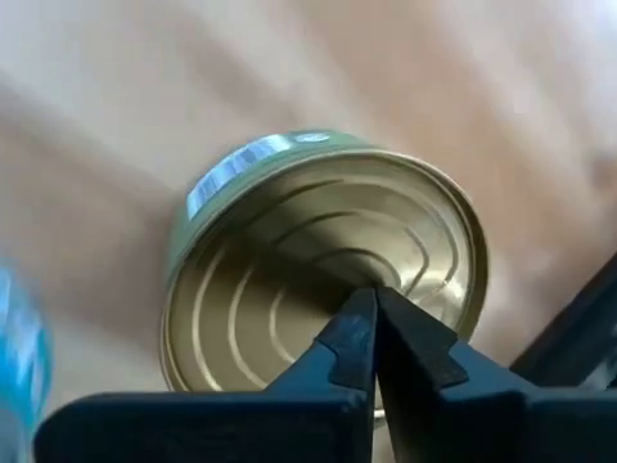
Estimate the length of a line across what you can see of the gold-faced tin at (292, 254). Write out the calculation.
Real span ≈ 8.3 cm
Endpoints: (168, 286), (472, 209)
Span in the image = sqrt((472 - 168)^2 + (286 - 209)^2) = 314 px
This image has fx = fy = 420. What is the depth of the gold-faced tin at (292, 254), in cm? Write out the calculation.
Distance = focal length * real span / span in the image = 420 * 8.3 / 314 = 11.1 cm
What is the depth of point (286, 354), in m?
0.114
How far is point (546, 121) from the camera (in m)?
0.135
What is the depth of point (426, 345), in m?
0.072
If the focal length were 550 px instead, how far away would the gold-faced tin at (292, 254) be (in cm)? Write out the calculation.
Distance = focal length * real span / span in the image = 550 * 8.3 / 314 = 14.5 cm
